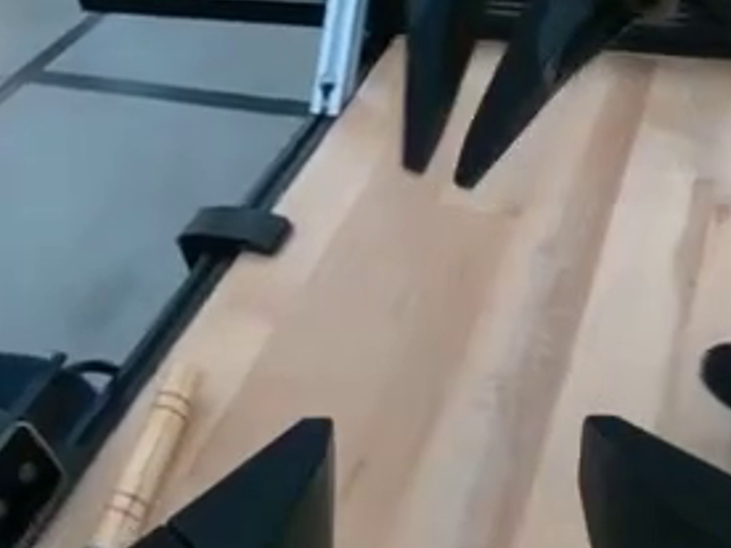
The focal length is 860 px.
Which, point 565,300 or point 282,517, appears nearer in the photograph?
point 282,517

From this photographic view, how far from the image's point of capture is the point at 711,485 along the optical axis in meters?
0.082

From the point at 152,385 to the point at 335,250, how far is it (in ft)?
0.390

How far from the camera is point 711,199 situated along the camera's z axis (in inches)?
17.66

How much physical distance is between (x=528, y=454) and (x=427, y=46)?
0.185 m

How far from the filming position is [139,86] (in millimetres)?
2375

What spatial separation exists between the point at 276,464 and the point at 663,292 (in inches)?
13.83

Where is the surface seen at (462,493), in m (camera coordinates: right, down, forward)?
(0.039, 0.088, 0.340)

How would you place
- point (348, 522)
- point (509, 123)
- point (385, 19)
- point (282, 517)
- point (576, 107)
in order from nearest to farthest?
point (282, 517) → point (509, 123) → point (348, 522) → point (576, 107) → point (385, 19)

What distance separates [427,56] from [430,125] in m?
0.019

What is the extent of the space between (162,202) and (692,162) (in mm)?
1630

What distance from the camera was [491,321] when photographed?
15.97 inches

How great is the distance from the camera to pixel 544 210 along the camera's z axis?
0.459 meters

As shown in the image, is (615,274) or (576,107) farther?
(576,107)

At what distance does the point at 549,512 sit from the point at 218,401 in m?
0.156

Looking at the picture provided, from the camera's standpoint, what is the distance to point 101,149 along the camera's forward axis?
2.164 m

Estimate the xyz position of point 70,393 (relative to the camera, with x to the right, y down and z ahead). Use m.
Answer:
(-0.128, 0.052, 0.371)

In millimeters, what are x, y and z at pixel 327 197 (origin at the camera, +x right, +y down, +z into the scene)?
(-22, -43, 494)

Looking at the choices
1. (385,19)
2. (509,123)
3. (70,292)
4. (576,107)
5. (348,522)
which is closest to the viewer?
(509,123)

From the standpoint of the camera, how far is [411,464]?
0.352 m

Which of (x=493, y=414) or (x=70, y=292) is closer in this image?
(x=493, y=414)

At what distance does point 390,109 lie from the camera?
551 millimetres

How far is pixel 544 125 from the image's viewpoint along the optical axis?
0.516 m
